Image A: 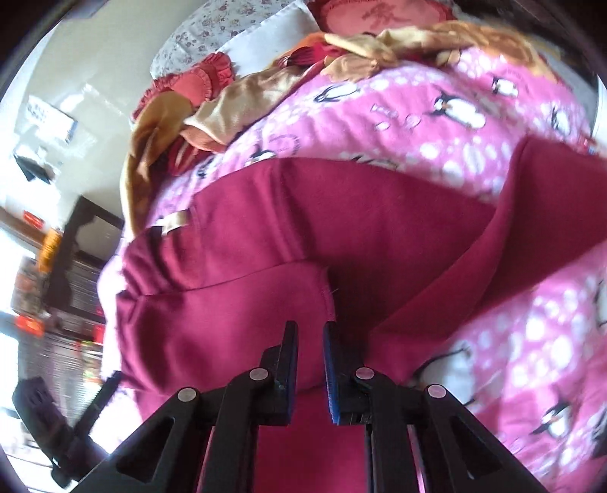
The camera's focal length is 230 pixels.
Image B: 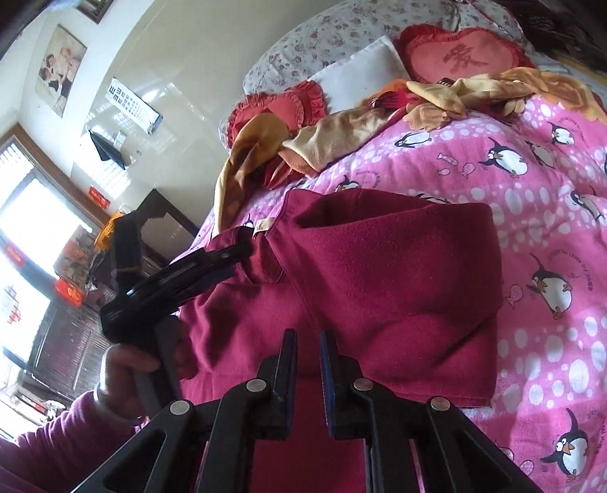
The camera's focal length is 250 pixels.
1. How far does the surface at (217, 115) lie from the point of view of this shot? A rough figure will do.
1219 mm
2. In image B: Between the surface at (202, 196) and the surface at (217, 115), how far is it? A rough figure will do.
670 mm
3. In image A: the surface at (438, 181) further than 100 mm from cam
yes
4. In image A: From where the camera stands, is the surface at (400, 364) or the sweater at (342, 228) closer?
the surface at (400, 364)
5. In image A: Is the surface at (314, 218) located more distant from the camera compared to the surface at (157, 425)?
yes
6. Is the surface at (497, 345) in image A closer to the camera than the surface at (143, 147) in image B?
yes
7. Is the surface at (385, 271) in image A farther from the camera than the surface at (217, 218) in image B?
no
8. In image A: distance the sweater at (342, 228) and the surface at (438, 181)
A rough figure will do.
84 mm
